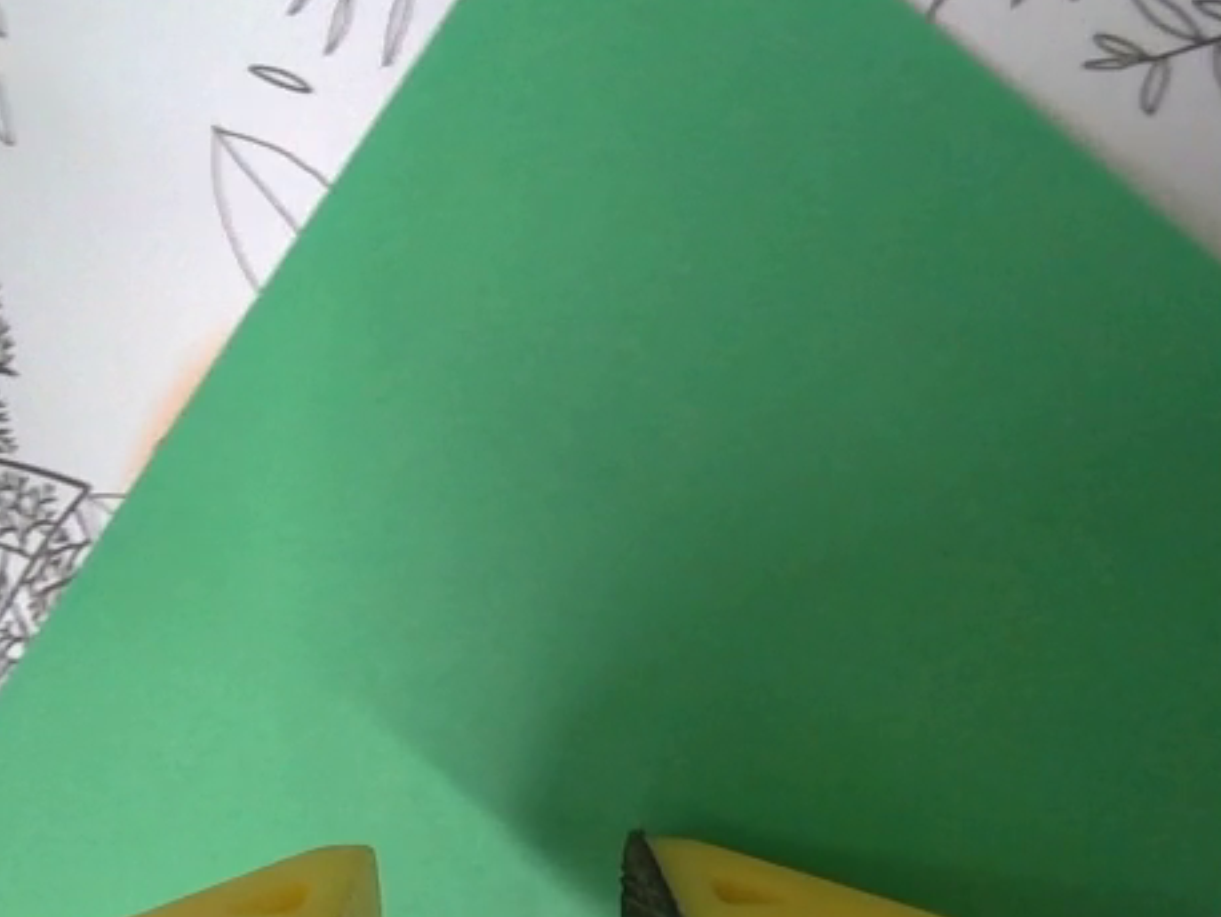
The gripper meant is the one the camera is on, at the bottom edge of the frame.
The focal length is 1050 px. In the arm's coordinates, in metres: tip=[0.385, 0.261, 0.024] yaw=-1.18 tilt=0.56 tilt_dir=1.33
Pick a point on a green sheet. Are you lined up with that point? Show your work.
Green sheet: pixel (729, 441)
Spot straight below the gripper: (557, 839)
Offset right in the picture ≈ 0.017 m
Offset up in the picture ≈ 0.039 m
Picture right, in the arm's axes = (cos(yaw), sin(yaw)) = (cos(-1.18), sin(-1.18)) = (0.381, -0.925)
Picture up, in the arm's axes = (-sin(yaw), cos(yaw)) = (0.925, 0.381)
Move = offset right · picture right + offset up · picture up = 0.017 · (0.381, -0.925) + 0.039 · (0.925, 0.381) = (0.043, -0.001) m
New position = tip + move = (0.385, 0.261) + (0.043, -0.001) = (0.428, 0.260) m
Distance to move = √(0.043² + (-0.001)²) = 0.043 m
Lined up (within 0.02 m)? 0.043 ≥ 0.02, so no
